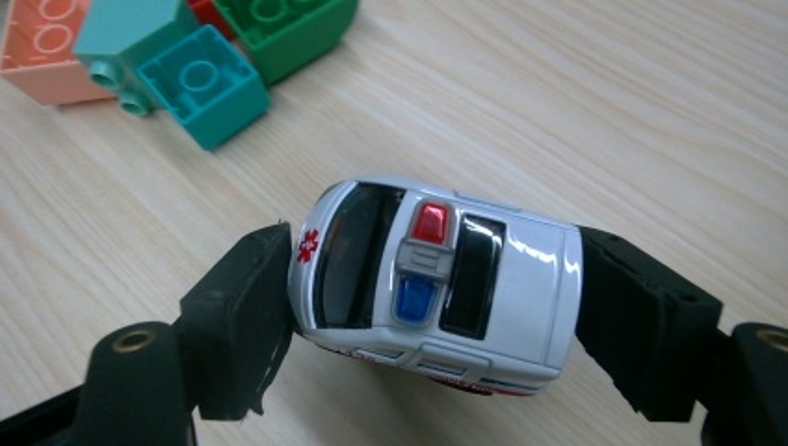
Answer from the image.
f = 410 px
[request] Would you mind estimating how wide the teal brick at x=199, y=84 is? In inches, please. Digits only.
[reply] 1.2
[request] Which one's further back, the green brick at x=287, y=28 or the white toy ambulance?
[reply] green brick
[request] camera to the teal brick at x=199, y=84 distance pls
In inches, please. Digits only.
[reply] 5.9
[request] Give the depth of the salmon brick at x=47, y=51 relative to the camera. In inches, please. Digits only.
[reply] 5.8
